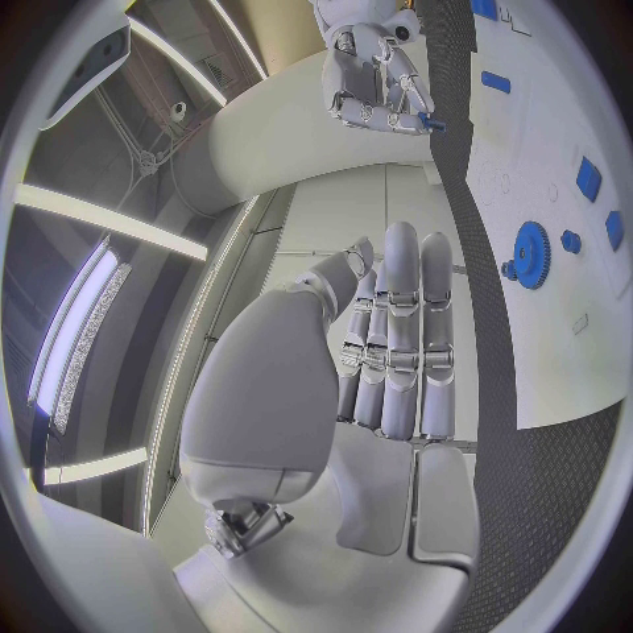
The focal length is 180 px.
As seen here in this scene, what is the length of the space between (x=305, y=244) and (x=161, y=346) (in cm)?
130.3

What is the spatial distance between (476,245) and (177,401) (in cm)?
181.9

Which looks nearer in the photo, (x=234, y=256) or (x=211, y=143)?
(x=211, y=143)

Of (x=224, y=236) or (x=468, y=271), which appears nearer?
(x=468, y=271)

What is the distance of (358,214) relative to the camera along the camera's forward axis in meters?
1.329

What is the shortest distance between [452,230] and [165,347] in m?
2.276

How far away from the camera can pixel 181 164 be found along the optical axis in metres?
1.115

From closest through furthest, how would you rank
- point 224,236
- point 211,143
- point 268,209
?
point 211,143
point 224,236
point 268,209

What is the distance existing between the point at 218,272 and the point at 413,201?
183.0 centimetres

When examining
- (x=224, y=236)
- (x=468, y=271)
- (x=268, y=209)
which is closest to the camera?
(x=468, y=271)

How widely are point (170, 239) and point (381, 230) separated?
148.8cm

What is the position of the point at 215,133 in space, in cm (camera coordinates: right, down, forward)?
(-81.6, -116.0, 98.0)

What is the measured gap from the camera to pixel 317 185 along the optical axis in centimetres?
159.8

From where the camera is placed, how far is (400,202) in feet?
4.203

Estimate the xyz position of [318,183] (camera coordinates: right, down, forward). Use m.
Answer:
(-0.014, -1.076, 1.604)

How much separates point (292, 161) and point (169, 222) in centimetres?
120.8

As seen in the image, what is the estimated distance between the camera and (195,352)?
130.7 centimetres

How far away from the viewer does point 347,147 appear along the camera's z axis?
3.516ft

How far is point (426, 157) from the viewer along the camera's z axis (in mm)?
998

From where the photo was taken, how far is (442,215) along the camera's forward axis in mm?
1143

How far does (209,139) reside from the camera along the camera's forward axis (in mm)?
1005

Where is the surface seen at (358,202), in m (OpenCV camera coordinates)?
(0.322, -0.786, 1.378)

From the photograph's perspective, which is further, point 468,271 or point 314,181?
point 314,181
